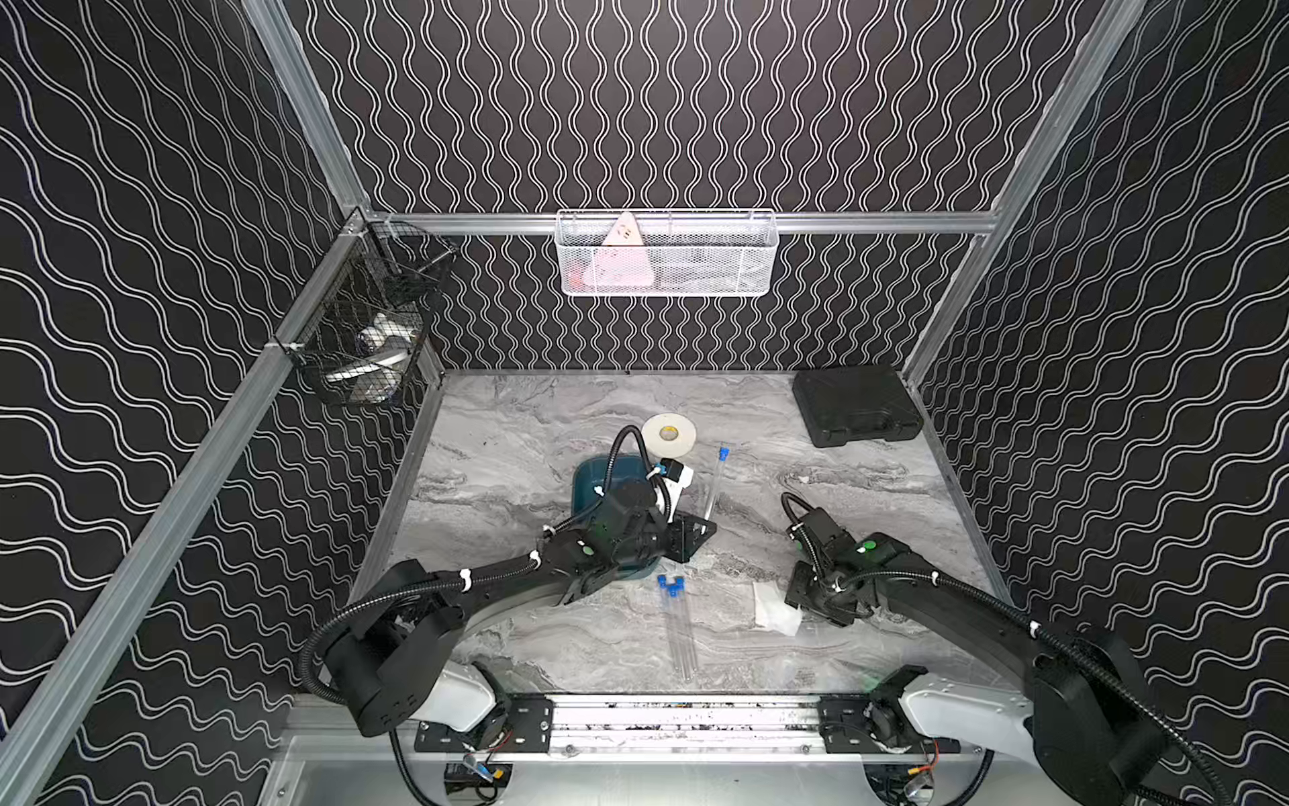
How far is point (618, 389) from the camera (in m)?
1.20
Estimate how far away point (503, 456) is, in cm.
107.7
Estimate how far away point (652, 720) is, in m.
0.78
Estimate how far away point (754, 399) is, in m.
1.18
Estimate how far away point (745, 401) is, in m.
1.18
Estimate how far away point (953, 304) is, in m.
1.08
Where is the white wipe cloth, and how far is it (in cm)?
(770, 610), 84.9 cm
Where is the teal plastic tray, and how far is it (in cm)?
(589, 473), 98.6 cm
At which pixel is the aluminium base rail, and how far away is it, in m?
(489, 724), 0.652 m
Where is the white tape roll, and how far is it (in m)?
(665, 436), 1.109 m
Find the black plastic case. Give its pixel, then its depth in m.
(841, 404), 1.098 m
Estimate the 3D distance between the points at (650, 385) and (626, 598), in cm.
52.1
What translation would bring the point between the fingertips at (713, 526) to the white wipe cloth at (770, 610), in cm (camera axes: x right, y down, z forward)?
10.2, 15.2, 4.1
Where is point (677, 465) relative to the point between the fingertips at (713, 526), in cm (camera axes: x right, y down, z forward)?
-6.1, -10.2, -5.1
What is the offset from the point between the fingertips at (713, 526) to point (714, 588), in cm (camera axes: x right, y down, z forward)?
1.5, 13.0, 9.3
